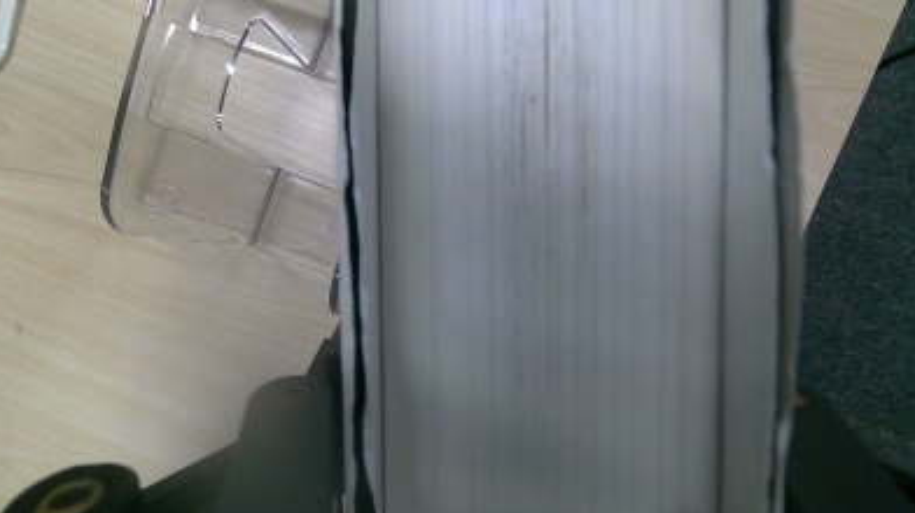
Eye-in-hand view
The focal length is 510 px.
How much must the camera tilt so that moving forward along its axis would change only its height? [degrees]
3
